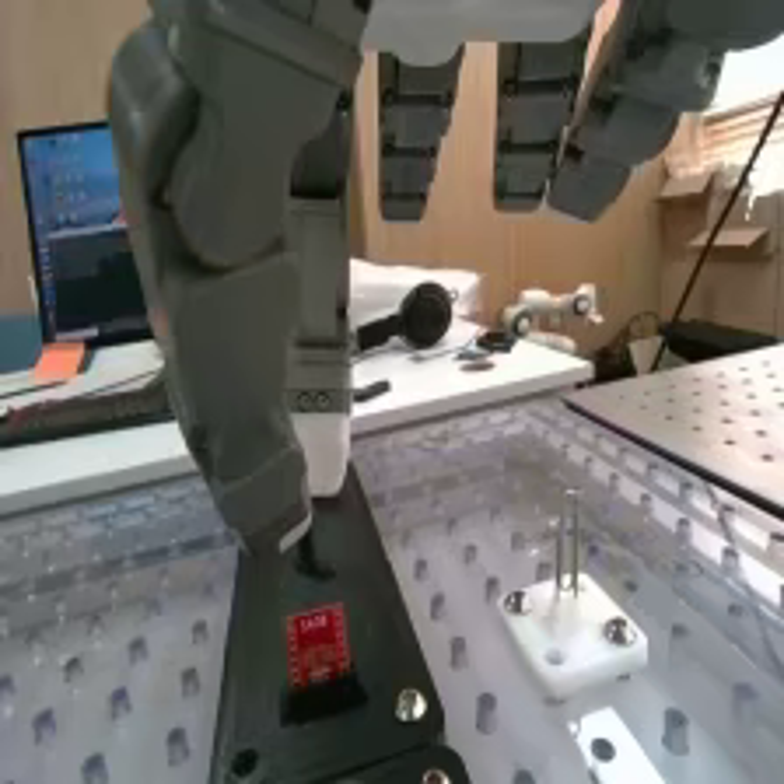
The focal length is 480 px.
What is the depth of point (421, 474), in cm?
31.8
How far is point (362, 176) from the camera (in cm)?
246.2
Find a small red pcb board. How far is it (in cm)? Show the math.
Position in the image: (316, 642)
Edges: (288, 647), (348, 647)
Apparent span = 348 - 288 = 60 px
Physical span ≈ 2.0 cm
Distance = focal length × physical span / apparent span = 480 × 2.0 / 60 = 16.0 cm
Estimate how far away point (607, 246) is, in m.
2.982
